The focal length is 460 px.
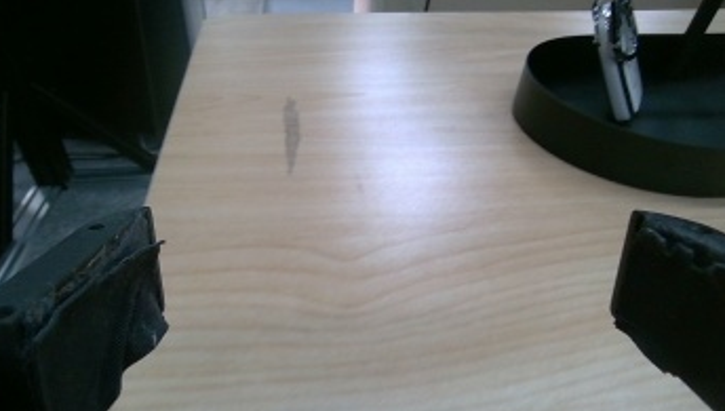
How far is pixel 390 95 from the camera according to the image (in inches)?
12.74

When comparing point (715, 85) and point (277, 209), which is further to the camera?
point (715, 85)

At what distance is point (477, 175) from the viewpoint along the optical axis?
25.1 cm

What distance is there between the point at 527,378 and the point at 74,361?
0.141 metres

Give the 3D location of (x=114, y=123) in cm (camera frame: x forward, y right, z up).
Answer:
(125.6, -69.8, 23.2)

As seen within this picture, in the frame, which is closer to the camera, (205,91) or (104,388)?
(104,388)

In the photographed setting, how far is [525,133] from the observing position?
0.292m

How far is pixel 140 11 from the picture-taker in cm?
110.6

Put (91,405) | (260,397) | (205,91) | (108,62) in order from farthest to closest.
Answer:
(108,62), (205,91), (260,397), (91,405)

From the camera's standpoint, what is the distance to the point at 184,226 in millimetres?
205

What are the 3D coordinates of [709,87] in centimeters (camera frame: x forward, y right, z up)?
(35.5, 25.8, 8.8)

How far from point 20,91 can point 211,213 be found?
1.169m

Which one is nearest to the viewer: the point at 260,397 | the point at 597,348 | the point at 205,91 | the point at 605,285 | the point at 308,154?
the point at 260,397

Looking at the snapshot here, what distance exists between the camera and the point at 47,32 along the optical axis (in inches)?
43.04

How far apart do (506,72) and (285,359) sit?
0.984ft

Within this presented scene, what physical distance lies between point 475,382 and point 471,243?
0.070m

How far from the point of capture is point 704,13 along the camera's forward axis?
33.3cm

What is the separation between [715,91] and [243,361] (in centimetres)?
38.5

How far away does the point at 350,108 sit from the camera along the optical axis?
1.000 feet

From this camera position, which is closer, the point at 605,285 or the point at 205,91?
the point at 605,285

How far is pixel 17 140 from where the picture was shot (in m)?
1.140

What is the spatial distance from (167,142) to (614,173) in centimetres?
24.9

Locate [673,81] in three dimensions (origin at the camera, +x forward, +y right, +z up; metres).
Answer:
(0.361, 0.236, 0.094)
